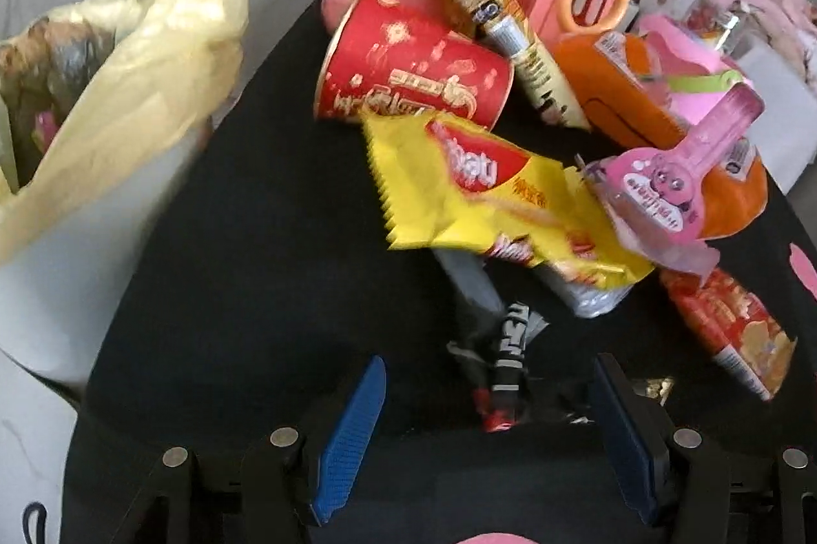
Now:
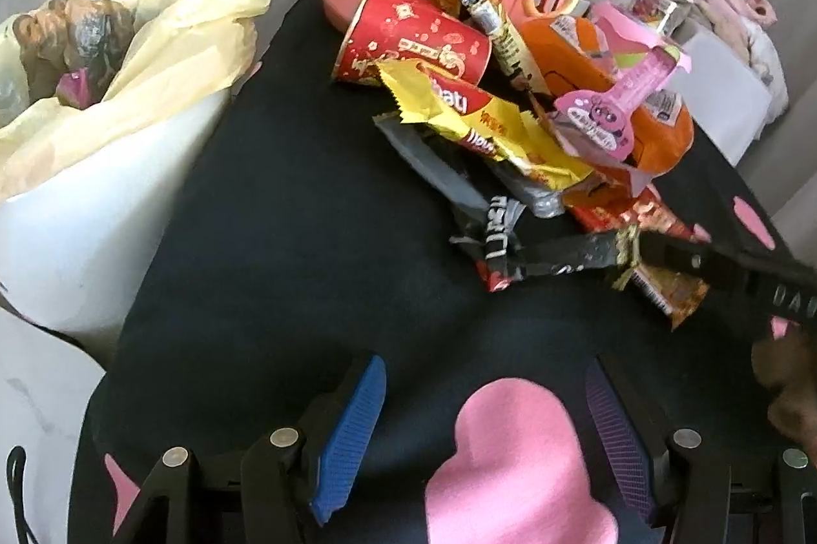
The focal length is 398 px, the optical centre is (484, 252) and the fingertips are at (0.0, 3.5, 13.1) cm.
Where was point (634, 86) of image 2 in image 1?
[708, 140]
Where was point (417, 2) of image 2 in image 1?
[416, 19]
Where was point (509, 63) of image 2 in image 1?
[538, 93]
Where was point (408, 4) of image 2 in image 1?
[403, 23]
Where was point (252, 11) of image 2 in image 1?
[223, 35]
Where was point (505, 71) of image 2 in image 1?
[533, 103]
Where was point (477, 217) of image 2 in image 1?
[488, 324]
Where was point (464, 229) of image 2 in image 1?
[467, 337]
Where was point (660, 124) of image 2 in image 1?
[729, 180]
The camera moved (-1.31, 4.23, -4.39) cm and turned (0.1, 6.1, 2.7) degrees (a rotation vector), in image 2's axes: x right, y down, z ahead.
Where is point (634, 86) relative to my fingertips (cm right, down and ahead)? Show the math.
Same point in image 1: (708, 140)
Lens distortion: too large to triangulate
Depth by eye ≈ 21.7 cm
Right of the camera ≈ 9.2 cm
Down from the camera ≈ -10.2 cm
Offset = (right, down, depth) − fingertips = (9.2, -10.2, 21.7) − (0.0, 3.5, 13.1) = (9.2, -13.7, 8.6) cm
If I closed now, would that point be between the fingertips? no
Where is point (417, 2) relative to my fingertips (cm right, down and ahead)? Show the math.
Same point in image 1: (416, 19)
Lens distortion: noticeable, but triangulation still works here
With the camera's turn undone = (416, 19) rotated by (-0.1, -6.1, -2.7) degrees = (360, 18)
Parallax in x = 360 − 417 = -57 px
Pixels from centre = 360 − 484 = -124 px
Depth = (focal length × move right − pixels from centre × move ahead) / parallax = (398 × (-1.31) − (-124) × (-4.39)) / (-57) = (-521.38 − 544.36) / (-57) = -1065.74 / (-57) = 18.7 cm
Right of the camera ≈ -3.7 cm
Down from the camera ≈ -13.9 cm
Offset = (right, down, depth) − fingertips = (-3.7, -13.9, 18.7) − (0.0, 3.5, 13.1) = (-3.7, -17.4, 5.6) cm
If I closed now, would that point be between the fingertips? no
